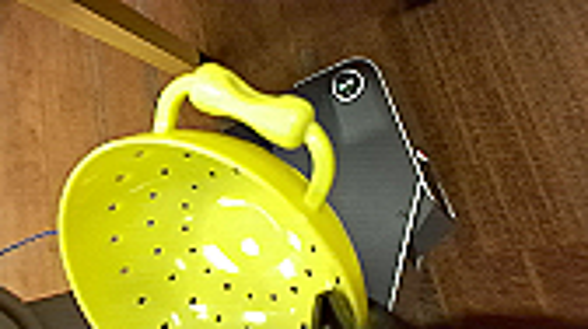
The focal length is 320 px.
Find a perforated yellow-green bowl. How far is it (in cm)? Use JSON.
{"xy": [204, 243], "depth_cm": 16.1}
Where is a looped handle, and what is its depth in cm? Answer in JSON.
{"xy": [278, 117], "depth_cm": 12.8}
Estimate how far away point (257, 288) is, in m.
0.158
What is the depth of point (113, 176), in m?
0.141
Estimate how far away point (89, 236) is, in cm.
14.3
